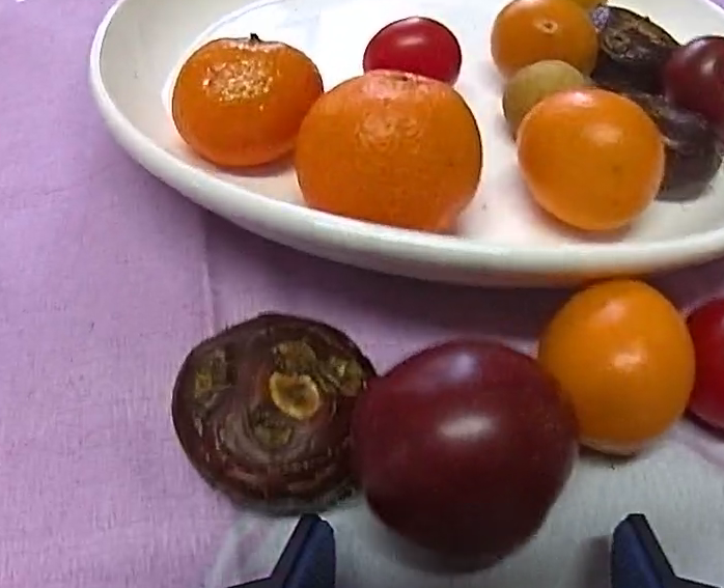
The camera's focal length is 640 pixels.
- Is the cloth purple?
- Yes, the cloth is a light purple.
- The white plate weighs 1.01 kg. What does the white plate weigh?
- The white plate weighs 1.01 kg.
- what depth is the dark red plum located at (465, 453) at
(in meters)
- approx. 0.098 m
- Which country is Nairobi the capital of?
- Kenya.
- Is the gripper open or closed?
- The gripper's jaws are open.
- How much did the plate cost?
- Can't tell from the photo.
